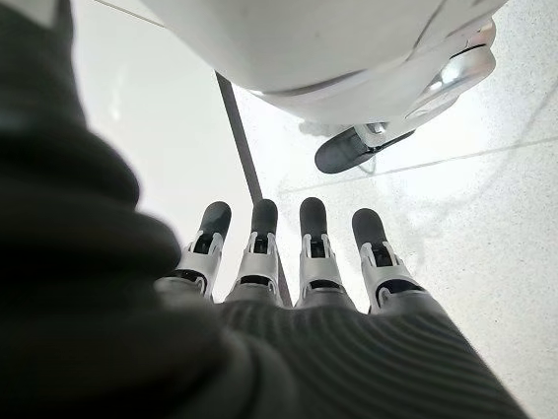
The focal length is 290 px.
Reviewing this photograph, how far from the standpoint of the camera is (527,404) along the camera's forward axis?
2.002ft

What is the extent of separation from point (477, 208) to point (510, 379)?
36.6cm

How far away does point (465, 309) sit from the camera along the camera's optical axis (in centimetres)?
60.4

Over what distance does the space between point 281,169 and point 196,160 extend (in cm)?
22.1

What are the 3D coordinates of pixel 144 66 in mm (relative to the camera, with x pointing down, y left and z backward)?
(-185, 174, -376)

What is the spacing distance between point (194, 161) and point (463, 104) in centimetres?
46.7

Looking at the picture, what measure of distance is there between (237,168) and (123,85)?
0.24 m

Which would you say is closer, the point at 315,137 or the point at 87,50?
the point at 87,50

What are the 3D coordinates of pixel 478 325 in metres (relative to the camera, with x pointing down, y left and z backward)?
(0.234, -0.399, -0.604)

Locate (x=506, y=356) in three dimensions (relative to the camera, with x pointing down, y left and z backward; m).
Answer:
(0.295, -0.455, -0.603)

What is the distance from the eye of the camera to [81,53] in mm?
299

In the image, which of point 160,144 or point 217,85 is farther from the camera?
point 217,85

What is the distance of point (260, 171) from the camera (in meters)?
0.63

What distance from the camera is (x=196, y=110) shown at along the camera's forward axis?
18.12 inches

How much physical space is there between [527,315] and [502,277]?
9.2 cm

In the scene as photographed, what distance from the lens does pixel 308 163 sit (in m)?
0.61

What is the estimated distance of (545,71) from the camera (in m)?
0.49

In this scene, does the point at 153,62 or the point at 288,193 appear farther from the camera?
the point at 288,193

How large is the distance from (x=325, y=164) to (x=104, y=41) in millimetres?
387

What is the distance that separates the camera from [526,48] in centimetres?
48.5

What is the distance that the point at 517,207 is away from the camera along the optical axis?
54.2 centimetres
